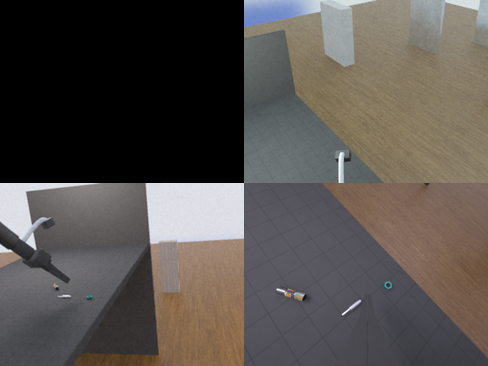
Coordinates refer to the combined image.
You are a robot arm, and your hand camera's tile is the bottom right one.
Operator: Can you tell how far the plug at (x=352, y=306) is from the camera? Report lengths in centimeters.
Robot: 20.8 cm
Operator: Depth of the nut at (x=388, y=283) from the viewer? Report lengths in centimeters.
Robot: 23.9 cm
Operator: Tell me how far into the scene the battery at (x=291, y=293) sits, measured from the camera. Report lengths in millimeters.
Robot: 193 mm
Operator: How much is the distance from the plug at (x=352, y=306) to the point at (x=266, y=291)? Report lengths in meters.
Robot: 0.167 m
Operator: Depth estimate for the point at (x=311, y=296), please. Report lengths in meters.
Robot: 0.210 m
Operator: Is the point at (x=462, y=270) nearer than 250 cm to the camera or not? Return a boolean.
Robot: True
